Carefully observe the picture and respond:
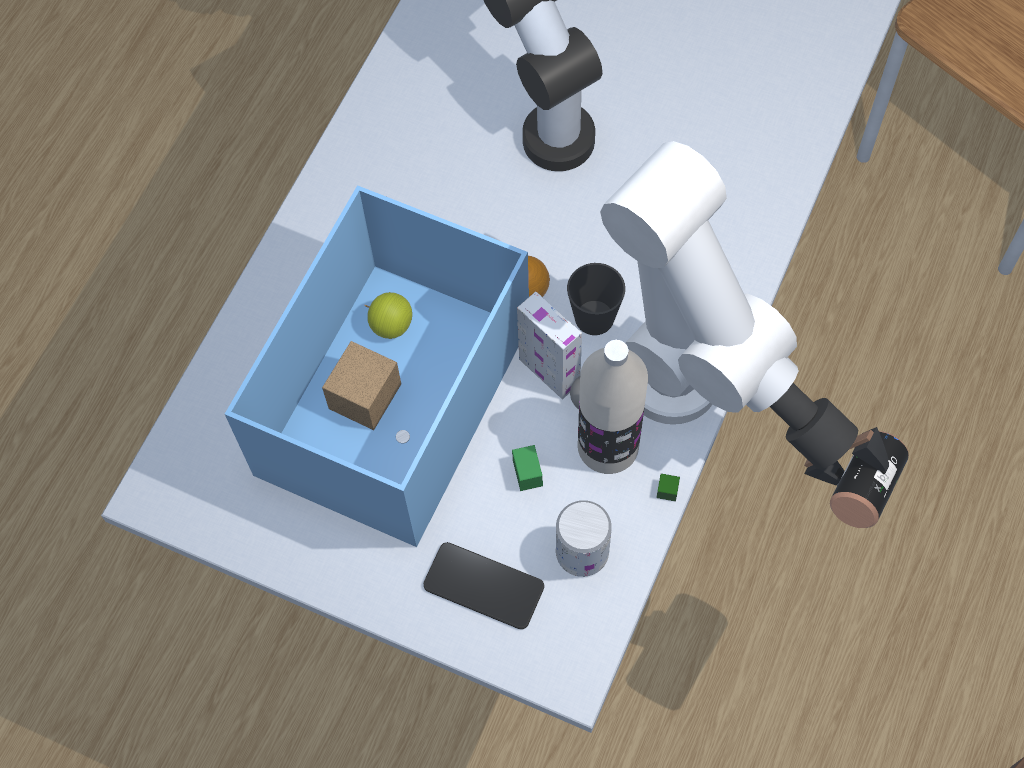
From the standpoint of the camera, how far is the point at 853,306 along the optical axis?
3.224 metres

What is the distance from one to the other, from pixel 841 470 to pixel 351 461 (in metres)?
0.685

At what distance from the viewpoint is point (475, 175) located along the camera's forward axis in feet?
8.096

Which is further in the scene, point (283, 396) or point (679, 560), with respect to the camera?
point (679, 560)

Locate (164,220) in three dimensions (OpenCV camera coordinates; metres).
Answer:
(-0.731, -0.344, 3.345)

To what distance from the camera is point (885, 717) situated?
2.875 metres

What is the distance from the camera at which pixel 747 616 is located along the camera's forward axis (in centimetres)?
295.9

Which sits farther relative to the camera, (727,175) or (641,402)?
(727,175)

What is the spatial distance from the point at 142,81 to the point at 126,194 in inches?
11.39

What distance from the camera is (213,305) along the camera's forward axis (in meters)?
3.258

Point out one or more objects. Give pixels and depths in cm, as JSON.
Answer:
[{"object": "box", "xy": [362, 385], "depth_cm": 223.4}, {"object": "block", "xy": [527, 468], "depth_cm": 221.6}]

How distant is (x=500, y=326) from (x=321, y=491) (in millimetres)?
334

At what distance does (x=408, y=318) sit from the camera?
2.313 m

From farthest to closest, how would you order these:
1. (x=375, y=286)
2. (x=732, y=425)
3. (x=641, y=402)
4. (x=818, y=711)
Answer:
(x=732, y=425), (x=818, y=711), (x=375, y=286), (x=641, y=402)

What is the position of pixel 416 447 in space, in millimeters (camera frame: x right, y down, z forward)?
(-137, 91, 2276)

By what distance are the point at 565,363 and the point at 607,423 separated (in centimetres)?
14.5

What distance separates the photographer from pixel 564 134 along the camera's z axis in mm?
2414

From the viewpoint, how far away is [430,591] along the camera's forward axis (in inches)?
85.89
